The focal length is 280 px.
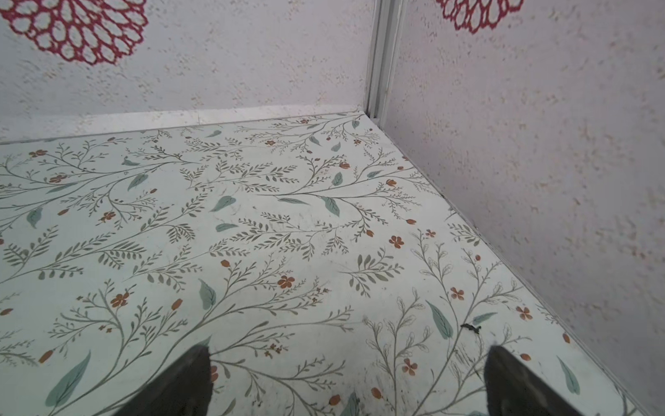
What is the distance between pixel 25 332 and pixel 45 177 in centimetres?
21.4

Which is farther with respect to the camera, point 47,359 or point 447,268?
point 447,268

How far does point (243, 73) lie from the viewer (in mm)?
503

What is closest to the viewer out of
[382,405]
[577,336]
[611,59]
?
[382,405]

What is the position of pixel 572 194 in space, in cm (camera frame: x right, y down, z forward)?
(24.8, -1.3, 27.5)

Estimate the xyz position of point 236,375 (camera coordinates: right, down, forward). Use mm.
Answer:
(-70, 115, 215)

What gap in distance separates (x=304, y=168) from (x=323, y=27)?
264mm

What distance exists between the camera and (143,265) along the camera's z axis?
280 millimetres

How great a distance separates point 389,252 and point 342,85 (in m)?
0.39

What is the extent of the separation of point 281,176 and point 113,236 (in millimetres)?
191

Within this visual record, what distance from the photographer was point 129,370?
21.6 cm

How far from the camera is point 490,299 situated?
0.27 metres

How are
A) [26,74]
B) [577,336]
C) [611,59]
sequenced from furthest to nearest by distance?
[26,74] > [577,336] > [611,59]

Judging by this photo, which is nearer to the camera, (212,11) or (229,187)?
(229,187)

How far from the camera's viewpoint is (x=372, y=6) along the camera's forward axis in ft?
1.63

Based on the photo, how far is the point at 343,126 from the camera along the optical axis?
509 millimetres

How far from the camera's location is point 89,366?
21.7 centimetres

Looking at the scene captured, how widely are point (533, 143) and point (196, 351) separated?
1.186 feet

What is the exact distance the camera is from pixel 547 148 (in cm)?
29.0

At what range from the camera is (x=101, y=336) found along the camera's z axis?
232mm

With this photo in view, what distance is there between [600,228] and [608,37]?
0.16 meters

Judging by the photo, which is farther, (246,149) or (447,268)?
(246,149)

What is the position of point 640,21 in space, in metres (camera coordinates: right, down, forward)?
(0.245, -0.139, 0.205)
